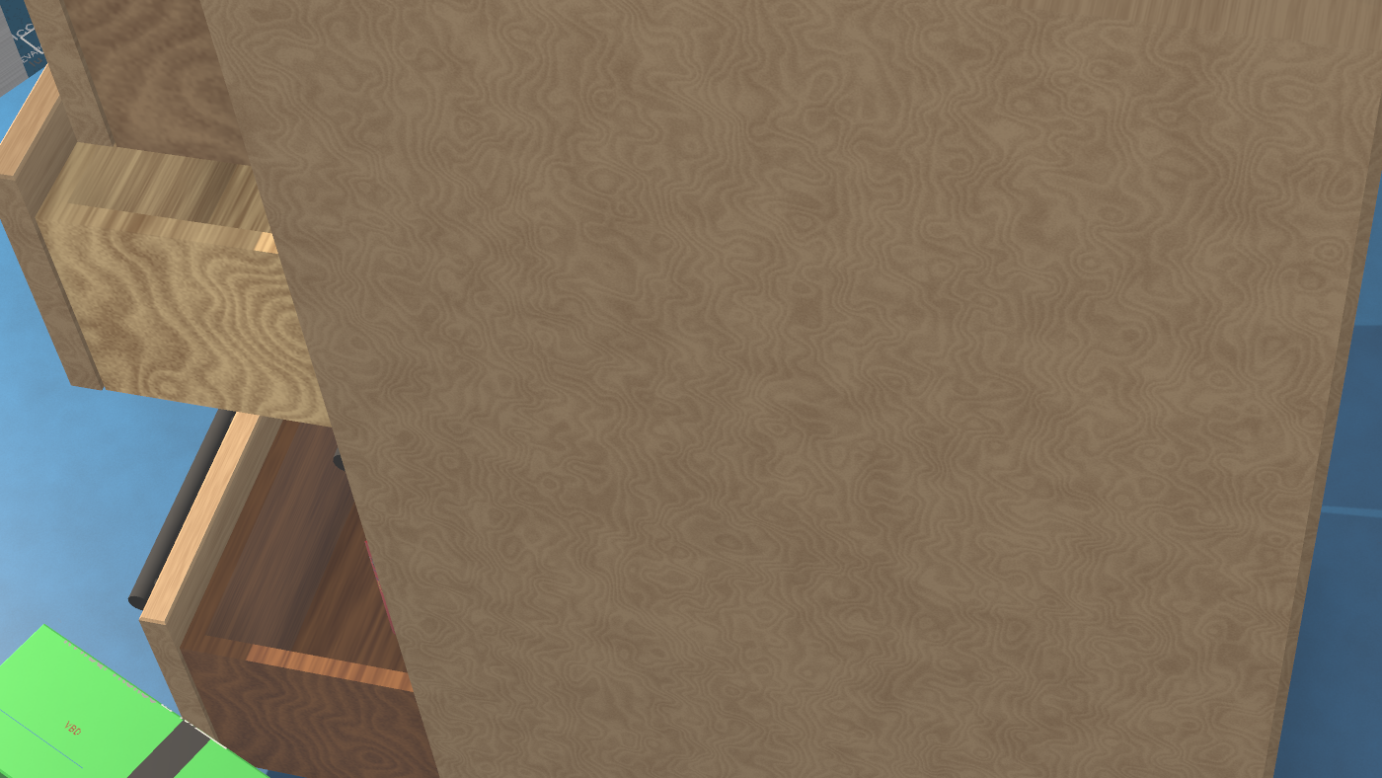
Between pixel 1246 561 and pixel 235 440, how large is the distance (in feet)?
1.576

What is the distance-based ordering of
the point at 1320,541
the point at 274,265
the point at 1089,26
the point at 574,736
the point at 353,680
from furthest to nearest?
the point at 1320,541 → the point at 353,680 → the point at 574,736 → the point at 274,265 → the point at 1089,26

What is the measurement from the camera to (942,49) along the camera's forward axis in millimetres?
640

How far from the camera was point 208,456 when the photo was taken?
1.149m

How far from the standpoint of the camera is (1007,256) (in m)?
0.693

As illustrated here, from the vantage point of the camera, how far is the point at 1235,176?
2.124 ft

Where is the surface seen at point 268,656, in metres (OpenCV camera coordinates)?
(-0.171, 0.108, 1.044)

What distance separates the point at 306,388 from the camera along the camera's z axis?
881mm

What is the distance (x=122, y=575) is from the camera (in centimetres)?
121.1

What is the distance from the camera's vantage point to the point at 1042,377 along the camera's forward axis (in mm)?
728

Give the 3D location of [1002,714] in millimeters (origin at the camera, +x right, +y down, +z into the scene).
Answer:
(105, 109, 871)

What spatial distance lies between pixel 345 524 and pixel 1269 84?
2.161 feet

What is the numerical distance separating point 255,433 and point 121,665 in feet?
0.511

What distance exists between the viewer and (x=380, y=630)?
115.3cm

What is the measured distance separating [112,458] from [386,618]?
188 mm

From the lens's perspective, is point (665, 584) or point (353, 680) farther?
point (353, 680)

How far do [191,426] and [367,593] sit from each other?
0.157 m

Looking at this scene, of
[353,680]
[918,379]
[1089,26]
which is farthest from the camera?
[353,680]

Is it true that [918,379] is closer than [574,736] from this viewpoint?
Yes

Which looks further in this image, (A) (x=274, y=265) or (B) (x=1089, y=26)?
(A) (x=274, y=265)

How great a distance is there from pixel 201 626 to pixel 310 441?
0.112m

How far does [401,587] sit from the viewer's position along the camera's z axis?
91.0 cm

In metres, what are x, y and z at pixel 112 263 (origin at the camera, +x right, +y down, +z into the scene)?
(-0.191, -0.042, 0.854)
